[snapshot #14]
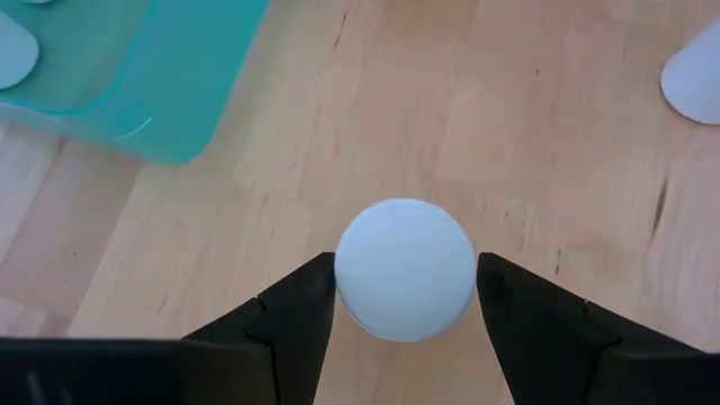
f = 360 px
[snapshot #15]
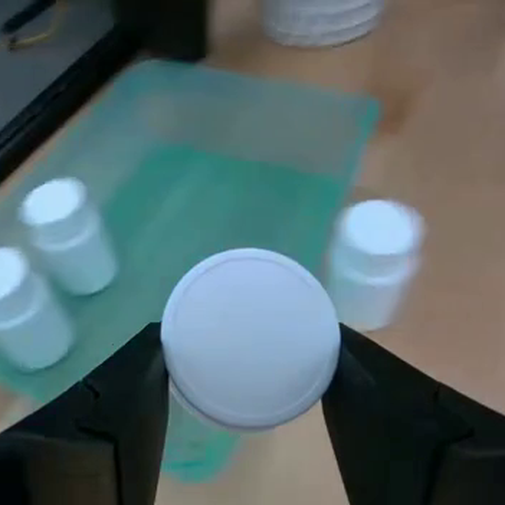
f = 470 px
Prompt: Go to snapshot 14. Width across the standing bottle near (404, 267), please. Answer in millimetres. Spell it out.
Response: thirty-eight millimetres

